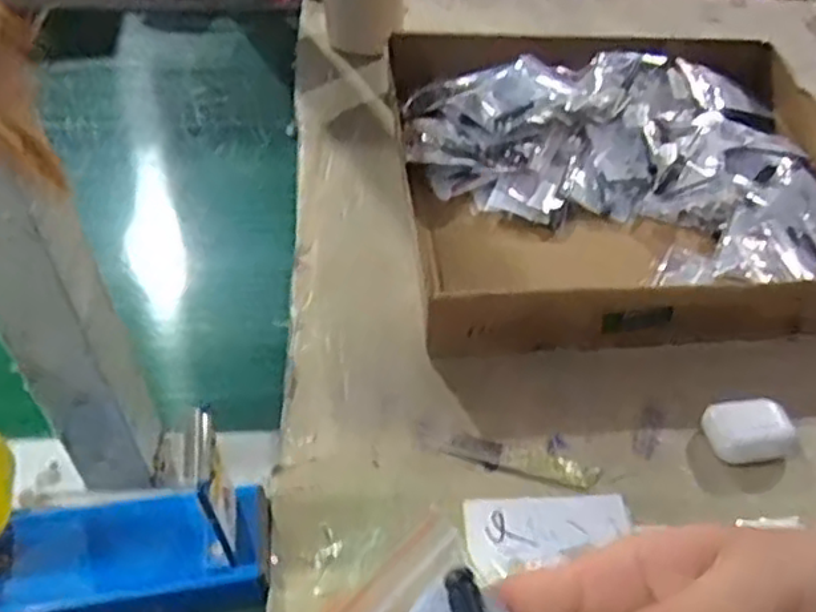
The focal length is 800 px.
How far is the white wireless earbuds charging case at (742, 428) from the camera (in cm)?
54.4
